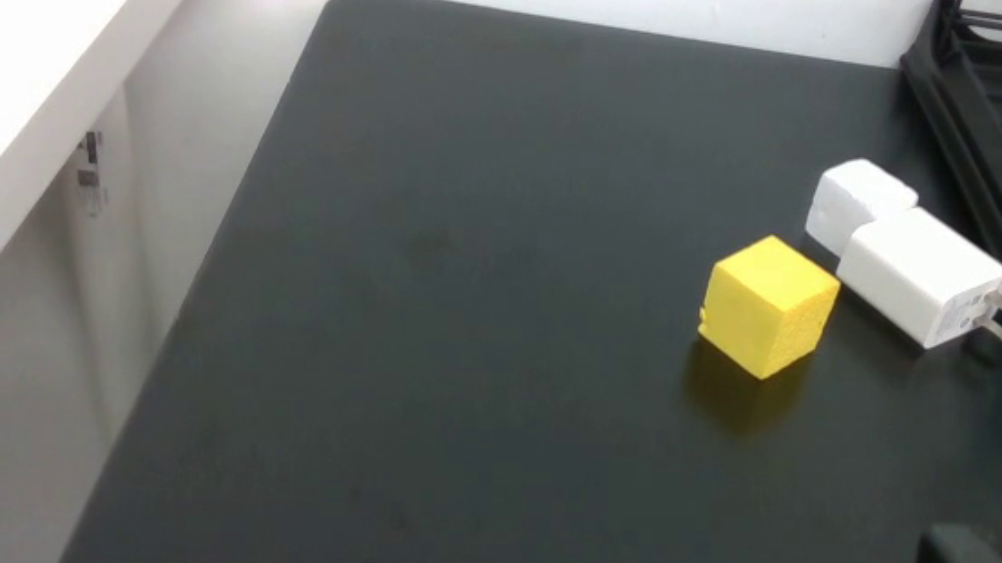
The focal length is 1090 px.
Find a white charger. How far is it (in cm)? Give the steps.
Pixel: (908, 263)
Edge pixels: (900, 328), (963, 239)
Span in pixels = sqrt((963 - 900)**2 + (328 - 239)**2) = 109 px
Actual span ~ 4.9 cm
Distance from the camera = focal length * actual span / span in pixels = 1090 * 4.9 / 109 = 49.0 cm
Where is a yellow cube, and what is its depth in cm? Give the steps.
Pixel: (767, 308)
Edge pixels: (730, 357), (799, 255)
Span in pixels = sqrt((799 - 730)**2 + (357 - 255)**2) = 123 px
Actual span ~ 5.0 cm
Distance from the camera = focal length * actual span / span in pixels = 1090 * 5.0 / 123 = 44.3 cm
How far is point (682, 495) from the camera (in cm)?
38.3
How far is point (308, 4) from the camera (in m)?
0.691
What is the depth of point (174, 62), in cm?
71.9
